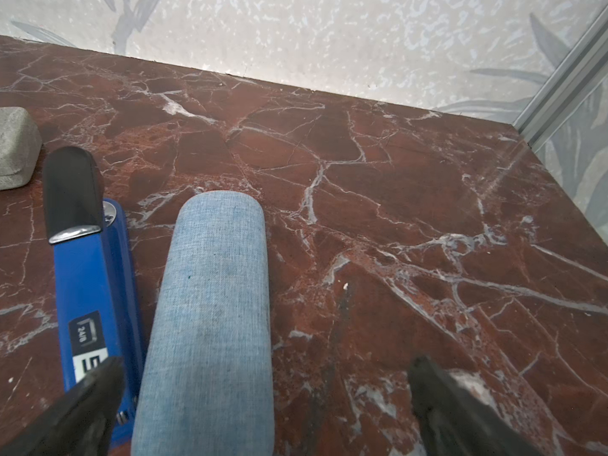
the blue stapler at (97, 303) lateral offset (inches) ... left 3.0
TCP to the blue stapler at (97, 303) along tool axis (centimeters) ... 4.1
